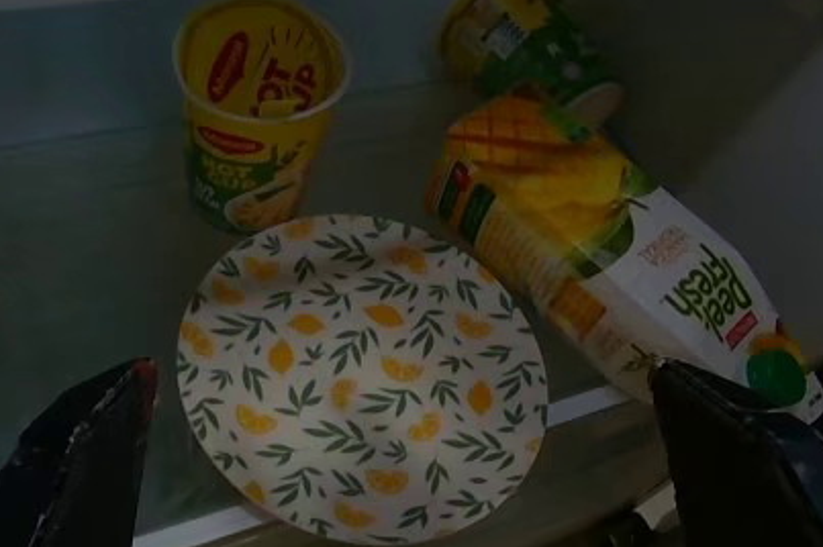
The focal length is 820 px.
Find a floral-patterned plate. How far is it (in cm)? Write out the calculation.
Location: (364, 382)
Edges: (178, 380), (544, 380)
Apparent span = 544 − 178 = 366 px
Real span ≈ 14.8 cm
Distance = focal length × real span ÷ apparent span = 820 × 14.8 ÷ 366 = 33.2 cm
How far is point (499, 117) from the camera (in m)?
0.345
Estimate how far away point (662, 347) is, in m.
0.316
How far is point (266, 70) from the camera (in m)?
0.329
